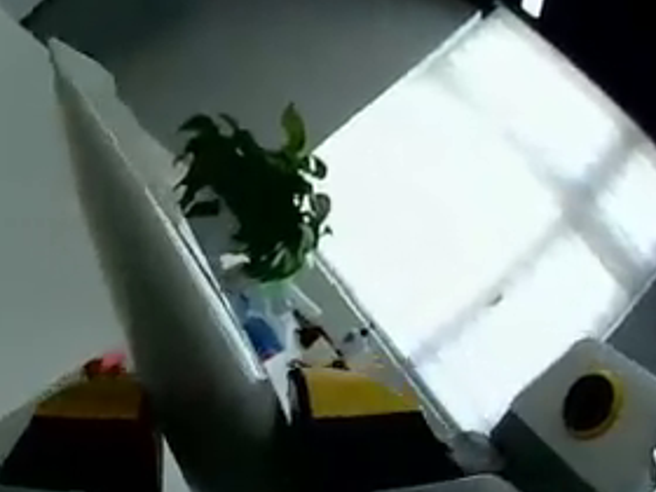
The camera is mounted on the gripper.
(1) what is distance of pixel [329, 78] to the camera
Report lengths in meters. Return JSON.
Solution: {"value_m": 2.77}
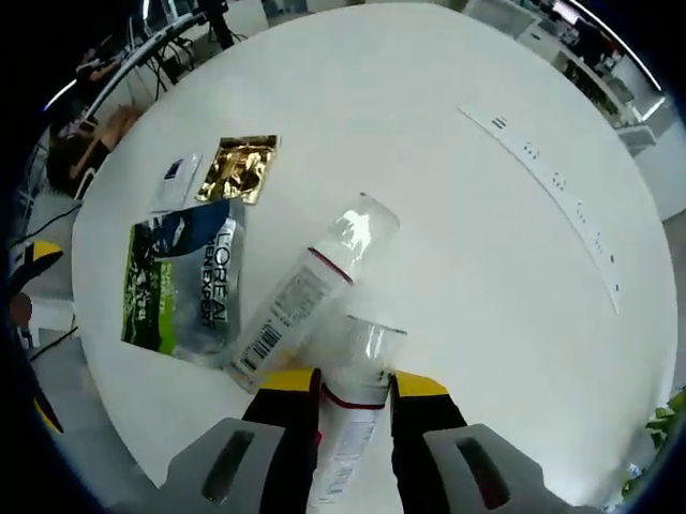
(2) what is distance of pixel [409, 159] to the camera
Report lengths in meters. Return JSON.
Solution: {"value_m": 0.15}
